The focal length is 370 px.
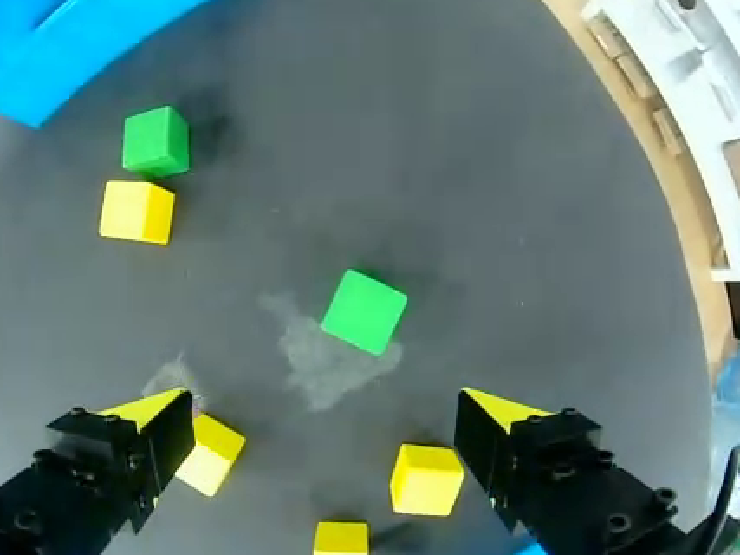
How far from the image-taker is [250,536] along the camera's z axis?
0.184 metres

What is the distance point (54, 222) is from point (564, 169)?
0.329m

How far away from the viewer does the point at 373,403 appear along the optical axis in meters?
0.184

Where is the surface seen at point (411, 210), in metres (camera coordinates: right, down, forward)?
(0.021, -0.034, 0.184)

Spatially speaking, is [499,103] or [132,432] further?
[499,103]

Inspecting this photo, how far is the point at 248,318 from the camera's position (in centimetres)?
18.3

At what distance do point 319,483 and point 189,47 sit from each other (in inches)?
11.02

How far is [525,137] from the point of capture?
0.604ft

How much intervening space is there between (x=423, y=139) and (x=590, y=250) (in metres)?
0.114

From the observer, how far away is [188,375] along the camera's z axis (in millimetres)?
183

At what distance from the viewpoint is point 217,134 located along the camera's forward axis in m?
0.182

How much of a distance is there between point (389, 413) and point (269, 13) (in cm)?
25.0

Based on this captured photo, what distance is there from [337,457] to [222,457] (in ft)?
0.205

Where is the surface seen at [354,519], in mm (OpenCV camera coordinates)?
(-6, 145, 185)

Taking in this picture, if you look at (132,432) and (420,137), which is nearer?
(132,432)

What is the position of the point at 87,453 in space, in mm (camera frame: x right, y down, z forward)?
(-55, 36, 51)

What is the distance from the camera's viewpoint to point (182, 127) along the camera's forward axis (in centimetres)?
17.4

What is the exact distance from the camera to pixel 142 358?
0.182m

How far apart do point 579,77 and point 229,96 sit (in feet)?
0.724

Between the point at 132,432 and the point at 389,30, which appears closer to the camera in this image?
the point at 132,432

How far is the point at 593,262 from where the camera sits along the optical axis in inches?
7.28
